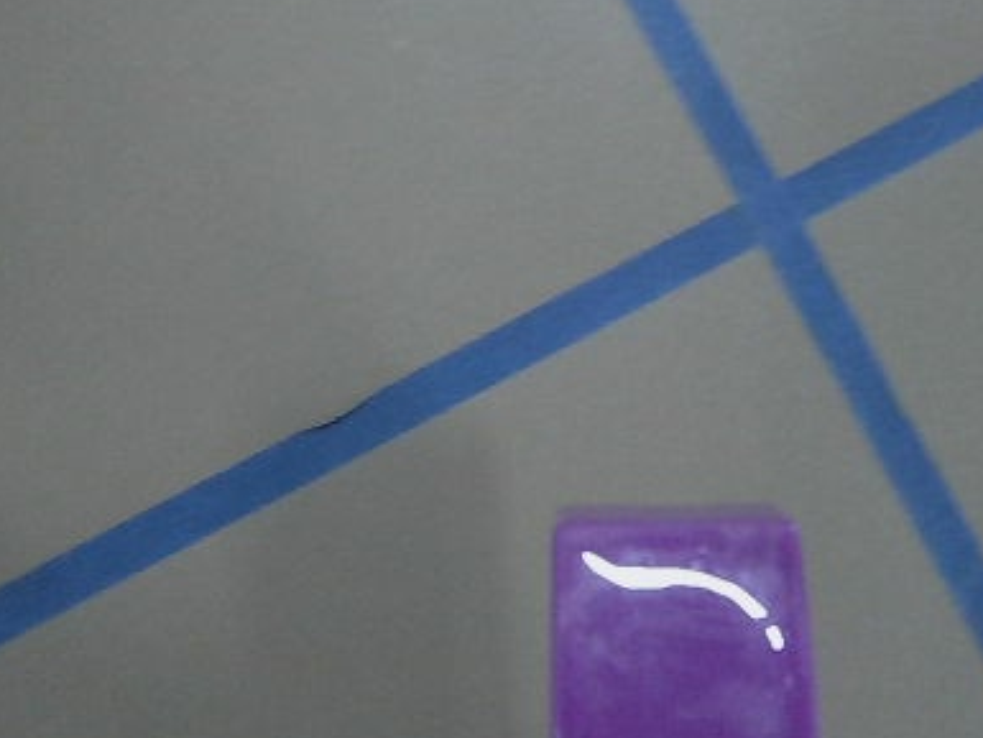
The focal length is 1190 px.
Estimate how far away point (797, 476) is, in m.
0.234
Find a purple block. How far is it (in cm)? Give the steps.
Location: (685, 721)
Edges: (555, 715), (815, 715)
Apparent span = 815 - 555 = 260 px
Physical span: about 3.2 cm
Distance = focal length * physical span / apparent span = 1190 * 3.2 / 260 = 14.6 cm
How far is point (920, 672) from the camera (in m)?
0.227
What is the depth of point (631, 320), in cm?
23.9
